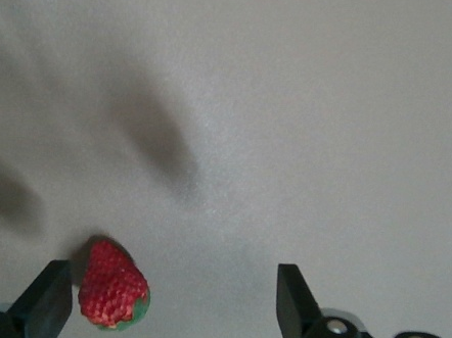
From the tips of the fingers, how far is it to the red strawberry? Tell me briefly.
Distance from the fingertips to the red strawberry: 2.6 cm.

